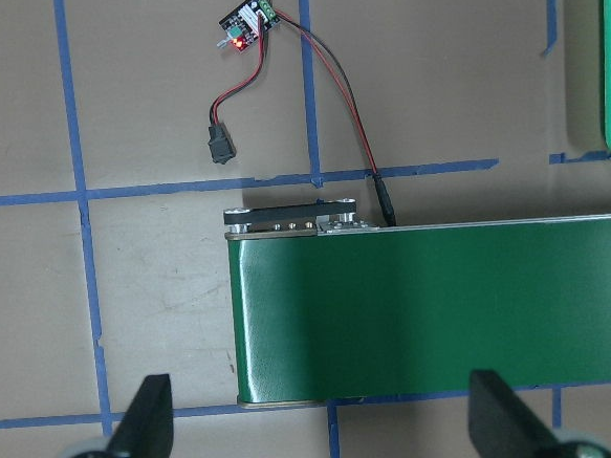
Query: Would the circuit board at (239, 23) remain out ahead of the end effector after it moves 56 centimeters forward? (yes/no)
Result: No
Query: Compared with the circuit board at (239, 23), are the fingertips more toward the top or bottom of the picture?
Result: The fingertips are closer to the bottom edge than the circuit board at (239, 23).
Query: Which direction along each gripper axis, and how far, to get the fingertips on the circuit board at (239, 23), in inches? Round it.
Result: Shift 2 inches left, 8 inches up and 13 inches forward.
